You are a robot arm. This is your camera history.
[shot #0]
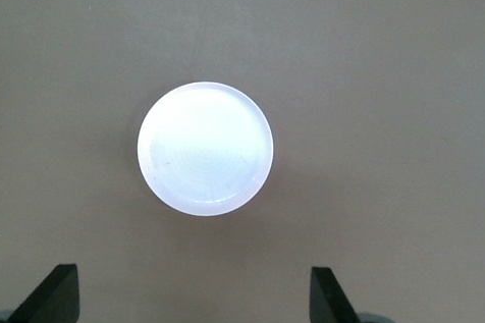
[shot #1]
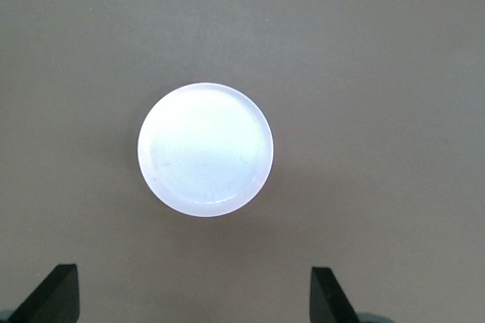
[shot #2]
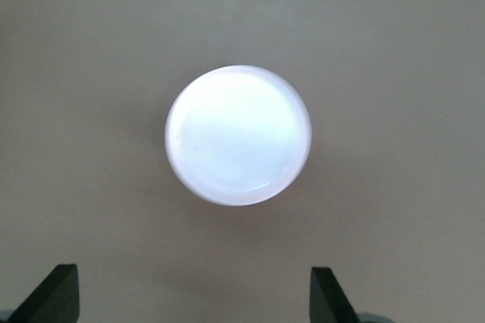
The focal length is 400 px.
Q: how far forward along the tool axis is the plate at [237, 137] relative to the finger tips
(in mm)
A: ~372 millimetres.
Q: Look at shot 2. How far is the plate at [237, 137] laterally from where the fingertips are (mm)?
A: Right: 32 millimetres.
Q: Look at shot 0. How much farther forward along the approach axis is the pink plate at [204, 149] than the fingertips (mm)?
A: ~393 millimetres.
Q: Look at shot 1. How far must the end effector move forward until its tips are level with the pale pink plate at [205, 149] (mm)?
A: ~393 millimetres.
